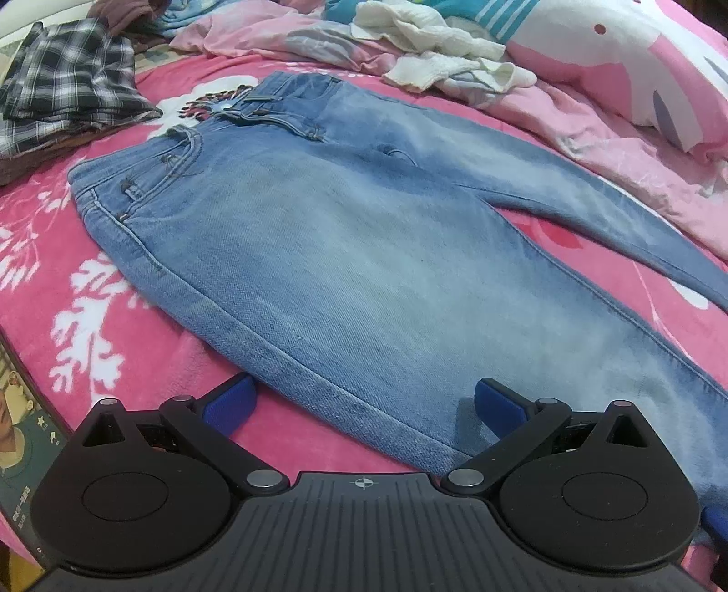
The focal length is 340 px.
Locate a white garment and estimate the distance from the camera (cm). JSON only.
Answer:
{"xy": [432, 59], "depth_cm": 43.6}

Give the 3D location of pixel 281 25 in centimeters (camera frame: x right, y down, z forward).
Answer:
(-16.9, -55.5, 51.0)

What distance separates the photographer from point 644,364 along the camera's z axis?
17.5cm

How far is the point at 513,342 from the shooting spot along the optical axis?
0.564 feet

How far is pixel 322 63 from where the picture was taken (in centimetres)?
50.4

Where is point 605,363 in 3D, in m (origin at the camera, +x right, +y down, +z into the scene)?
(0.149, 0.040, 0.172)

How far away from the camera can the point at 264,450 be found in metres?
0.123

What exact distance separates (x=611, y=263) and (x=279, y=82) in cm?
43.0

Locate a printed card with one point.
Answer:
(18,428)

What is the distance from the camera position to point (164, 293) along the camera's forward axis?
154 mm

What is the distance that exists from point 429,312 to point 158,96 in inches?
19.30

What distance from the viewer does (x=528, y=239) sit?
9.07 inches

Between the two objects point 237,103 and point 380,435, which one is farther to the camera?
point 237,103

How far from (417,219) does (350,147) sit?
9.9 centimetres

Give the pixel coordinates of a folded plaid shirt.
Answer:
(68, 96)

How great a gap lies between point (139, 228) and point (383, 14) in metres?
0.547

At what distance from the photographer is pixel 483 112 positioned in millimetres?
452

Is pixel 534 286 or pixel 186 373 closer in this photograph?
pixel 186 373

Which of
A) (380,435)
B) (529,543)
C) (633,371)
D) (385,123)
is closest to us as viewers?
(529,543)

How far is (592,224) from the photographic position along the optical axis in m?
0.285

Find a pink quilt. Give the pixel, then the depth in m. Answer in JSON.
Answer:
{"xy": [614, 137], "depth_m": 0.415}

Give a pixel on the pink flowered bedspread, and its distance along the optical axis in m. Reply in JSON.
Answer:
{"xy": [87, 292], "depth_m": 0.151}
